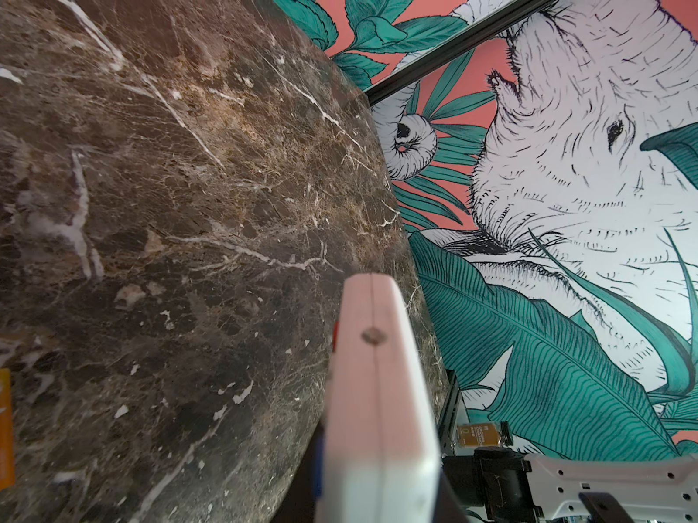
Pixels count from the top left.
Input: Is the surface at (586,245) less than 30 centimeters away from where the picture was taken? Yes or no?
Output: no
Input: Guess how far the surface at (520,490) is from the lens. [centimeters]
Output: Close to 37.0 centimeters.
Input: What's the distance from my viewpoint to the surface at (366,202) (centimeters)?
Output: Close to 55.0 centimeters.
Input: Please estimate how far the surface at (506,419) lies from the surface at (366,202). [centimeters]
Output: I get 62.6 centimeters.
Input: From the camera's point of view, is the surface at (506,419) or the surface at (295,265) farther away?
Output: The more distant is the surface at (506,419).
Input: The surface at (615,423) is how far from the camera (centimeters)?
Output: About 62.2 centimeters from the camera.
Input: please estimate depth for the surface at (573,330)
[centimeters]
Output: It's roughly 64.0 centimeters from the lens.
Input: In three-dimensional space, how far apart are the surface at (586,245) and the surface at (573,330) (centimeters)?
Output: It's about 18.1 centimeters.
